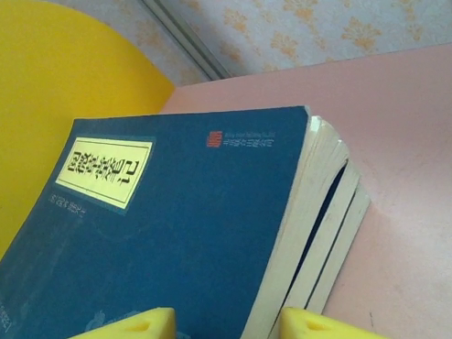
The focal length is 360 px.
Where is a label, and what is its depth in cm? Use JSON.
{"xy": [102, 169], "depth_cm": 17.1}
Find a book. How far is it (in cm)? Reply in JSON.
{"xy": [201, 214], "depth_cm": 10.8}
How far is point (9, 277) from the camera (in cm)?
19.1
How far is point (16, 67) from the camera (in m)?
0.203
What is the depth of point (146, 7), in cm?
65.7
